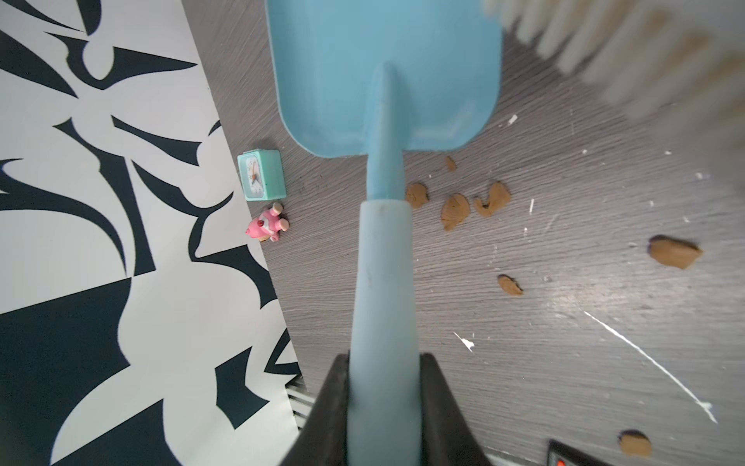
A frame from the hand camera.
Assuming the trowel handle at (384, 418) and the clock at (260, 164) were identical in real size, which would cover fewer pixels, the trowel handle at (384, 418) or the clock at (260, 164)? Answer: the clock
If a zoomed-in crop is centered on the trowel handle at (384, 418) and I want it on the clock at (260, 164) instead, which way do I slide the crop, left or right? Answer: left
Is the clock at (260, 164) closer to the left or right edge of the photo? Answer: left
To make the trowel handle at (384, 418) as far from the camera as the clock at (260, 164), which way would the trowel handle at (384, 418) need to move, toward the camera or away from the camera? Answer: away from the camera
